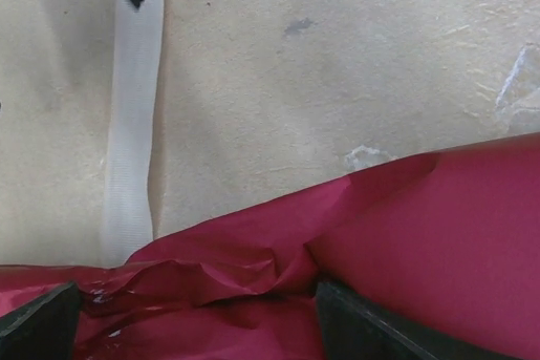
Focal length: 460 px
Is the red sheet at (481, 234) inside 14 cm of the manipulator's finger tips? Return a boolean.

True

